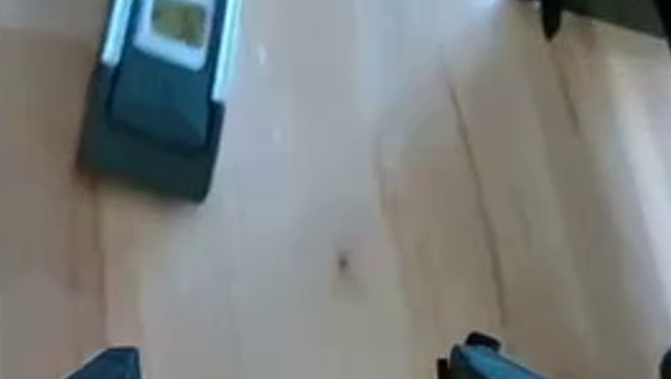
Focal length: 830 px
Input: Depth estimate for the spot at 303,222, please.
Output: 26.7 centimeters
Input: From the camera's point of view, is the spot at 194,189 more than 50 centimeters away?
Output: no
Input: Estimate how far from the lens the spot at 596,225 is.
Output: 34.7 centimeters
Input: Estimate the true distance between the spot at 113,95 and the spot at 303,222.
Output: 7.4 centimeters
